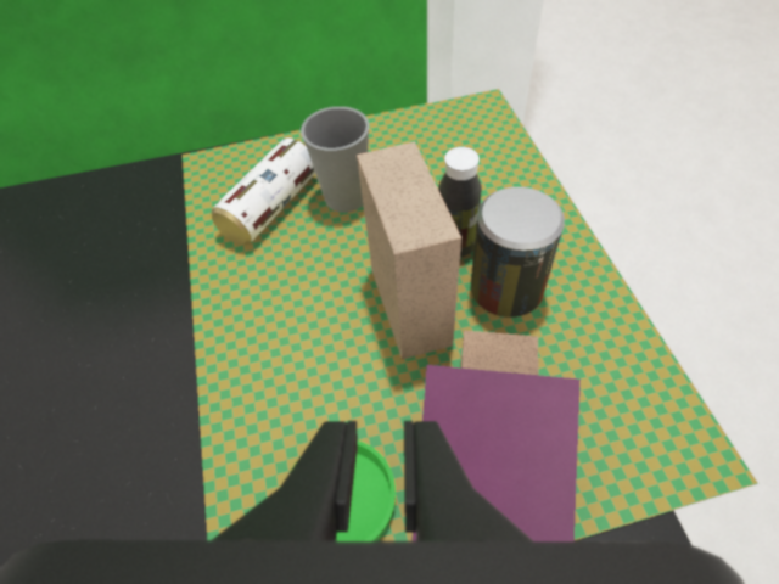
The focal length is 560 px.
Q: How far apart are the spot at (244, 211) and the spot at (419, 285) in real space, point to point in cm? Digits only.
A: 24
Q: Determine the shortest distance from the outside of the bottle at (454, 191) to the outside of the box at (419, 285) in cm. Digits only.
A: 3
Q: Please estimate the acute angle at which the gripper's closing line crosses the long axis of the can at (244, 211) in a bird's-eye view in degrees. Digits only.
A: 60
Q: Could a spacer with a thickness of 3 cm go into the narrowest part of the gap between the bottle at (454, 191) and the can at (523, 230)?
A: No.
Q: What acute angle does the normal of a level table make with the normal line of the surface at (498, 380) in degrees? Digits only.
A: 25
